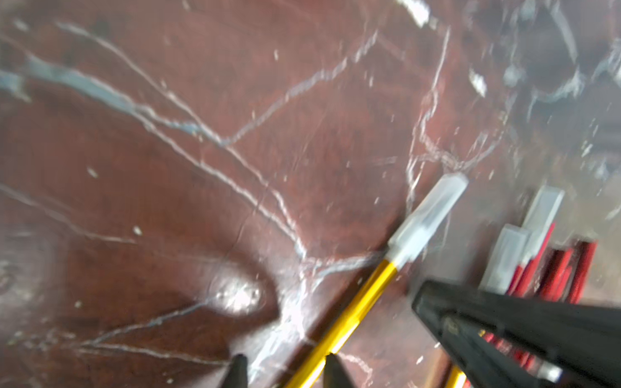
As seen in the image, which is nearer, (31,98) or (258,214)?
(31,98)

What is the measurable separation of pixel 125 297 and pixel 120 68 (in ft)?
0.192

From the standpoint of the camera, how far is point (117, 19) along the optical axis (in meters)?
0.066

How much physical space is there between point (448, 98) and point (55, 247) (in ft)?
0.507

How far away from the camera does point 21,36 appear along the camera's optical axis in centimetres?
5.7

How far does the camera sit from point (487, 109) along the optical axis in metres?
0.153

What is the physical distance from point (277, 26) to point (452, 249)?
13.4 cm

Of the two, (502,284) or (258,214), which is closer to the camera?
(258,214)

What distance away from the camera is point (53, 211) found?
0.210ft

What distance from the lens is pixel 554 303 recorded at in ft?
0.384

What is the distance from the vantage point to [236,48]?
0.271 feet

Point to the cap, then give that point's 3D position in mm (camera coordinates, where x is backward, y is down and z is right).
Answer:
(429, 217), at (-134, 10, 53)

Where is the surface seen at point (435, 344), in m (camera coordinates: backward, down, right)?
(-0.164, 0.080, 0.070)

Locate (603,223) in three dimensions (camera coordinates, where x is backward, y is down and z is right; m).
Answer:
(-0.268, 0.025, 0.251)

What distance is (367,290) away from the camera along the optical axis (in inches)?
4.85

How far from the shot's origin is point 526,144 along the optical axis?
178 millimetres

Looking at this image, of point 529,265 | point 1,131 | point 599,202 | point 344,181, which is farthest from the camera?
point 599,202
